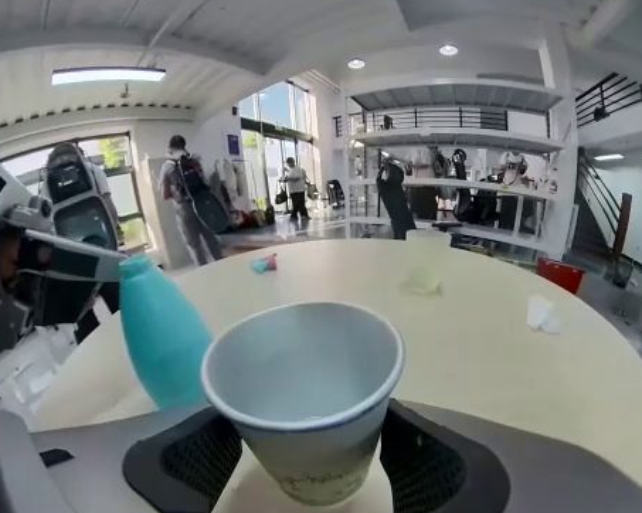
**Question:** Which is closer to where the photo was taken from, the cup at pixel x=306, y=389 or the teal container at pixel x=160, y=326?
**Answer:** the cup

**Question:** How much distance separates the camera from point x=496, y=398? A rough figure will do. Don't use digits.
**Answer:** one hundred forty millimetres

**Question:** Based on this photo, what's the distance between the teal container at pixel x=160, y=326 and the cup at pixel x=306, y=389? A rough figure will do. Don't use digits.
**Answer:** one hundred twenty-one millimetres

**Question:** Can you see whether point x=308, y=288 or point x=485, y=156 is farther from the camera?
**Answer:** point x=485, y=156

